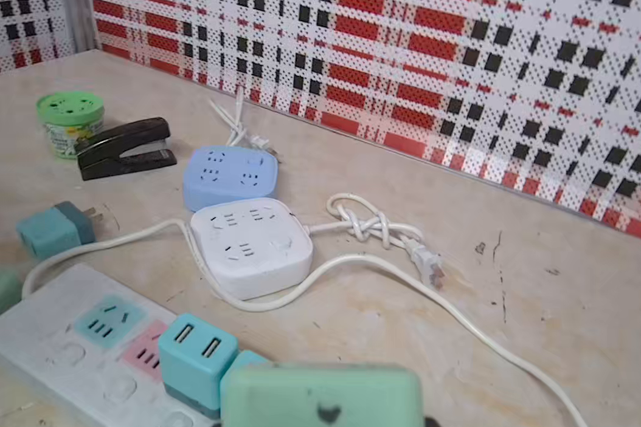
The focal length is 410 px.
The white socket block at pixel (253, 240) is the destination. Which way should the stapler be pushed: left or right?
Right

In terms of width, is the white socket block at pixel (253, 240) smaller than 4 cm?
No

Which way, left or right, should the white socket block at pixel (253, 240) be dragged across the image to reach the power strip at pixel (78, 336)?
Left

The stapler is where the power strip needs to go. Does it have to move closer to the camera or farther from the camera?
Farther

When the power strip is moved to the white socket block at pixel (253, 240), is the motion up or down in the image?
Up

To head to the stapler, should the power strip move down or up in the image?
Up

